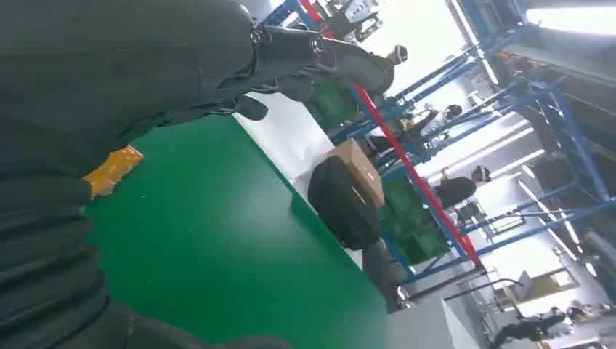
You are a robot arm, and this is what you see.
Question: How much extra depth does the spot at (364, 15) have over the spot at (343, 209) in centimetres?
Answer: My estimate is 236 cm.

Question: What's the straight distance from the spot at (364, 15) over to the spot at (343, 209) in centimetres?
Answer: It comes to 299 cm.

